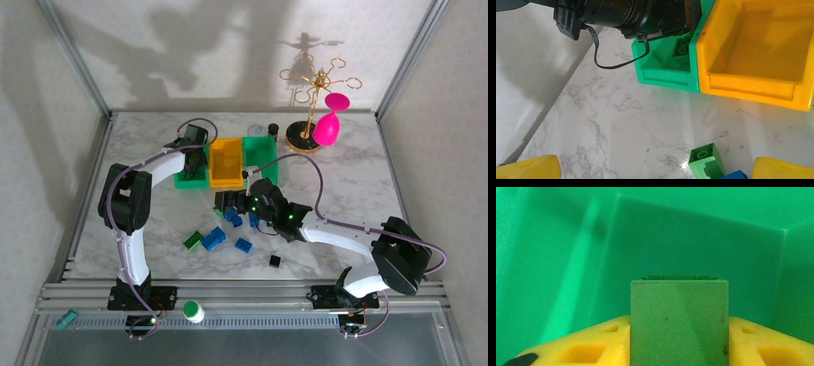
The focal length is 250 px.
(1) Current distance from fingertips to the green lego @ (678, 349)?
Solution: 1.6 cm.
